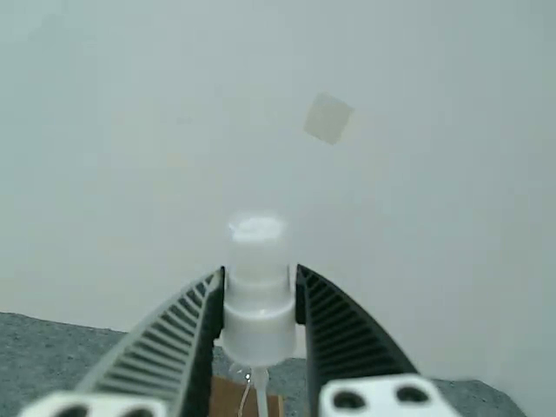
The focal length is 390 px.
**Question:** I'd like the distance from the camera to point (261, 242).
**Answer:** Approx. 11.7 cm

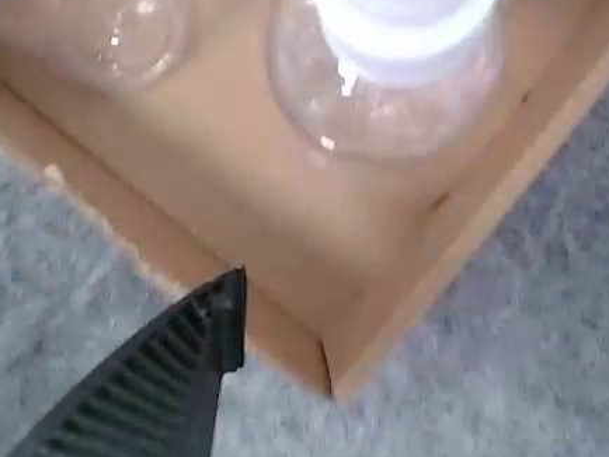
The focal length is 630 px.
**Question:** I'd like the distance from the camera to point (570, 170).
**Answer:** Approx. 20.2 cm

